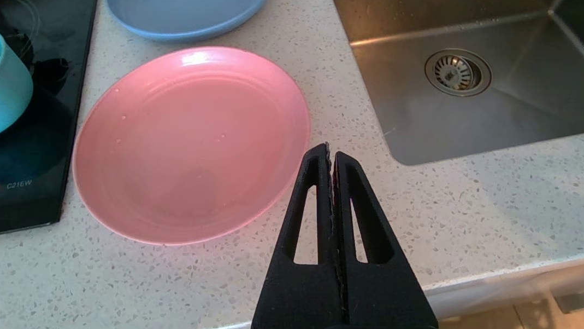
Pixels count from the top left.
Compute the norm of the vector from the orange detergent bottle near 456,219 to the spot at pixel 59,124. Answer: no orange detergent bottle in view
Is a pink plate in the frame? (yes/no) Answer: yes
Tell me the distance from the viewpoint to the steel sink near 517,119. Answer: around 56.6 centimeters
